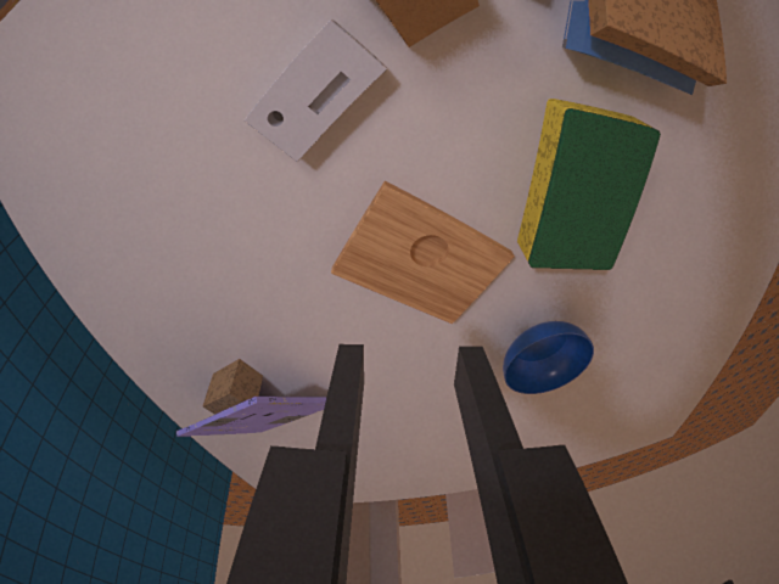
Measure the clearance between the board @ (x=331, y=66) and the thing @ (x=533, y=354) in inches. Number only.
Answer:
9
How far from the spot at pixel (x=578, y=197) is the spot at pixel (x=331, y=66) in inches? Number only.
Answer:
7
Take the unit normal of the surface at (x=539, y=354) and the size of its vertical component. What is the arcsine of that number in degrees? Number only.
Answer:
88
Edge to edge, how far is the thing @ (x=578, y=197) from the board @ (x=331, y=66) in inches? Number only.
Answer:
4
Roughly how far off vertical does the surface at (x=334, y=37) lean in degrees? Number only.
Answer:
90
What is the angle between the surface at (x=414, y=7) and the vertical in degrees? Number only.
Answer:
38
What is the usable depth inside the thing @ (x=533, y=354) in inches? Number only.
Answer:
1
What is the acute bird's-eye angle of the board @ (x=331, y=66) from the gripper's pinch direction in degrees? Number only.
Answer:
46
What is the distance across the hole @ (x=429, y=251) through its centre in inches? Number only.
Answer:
1
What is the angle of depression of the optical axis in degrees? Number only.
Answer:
50
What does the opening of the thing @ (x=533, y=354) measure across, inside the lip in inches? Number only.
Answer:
3
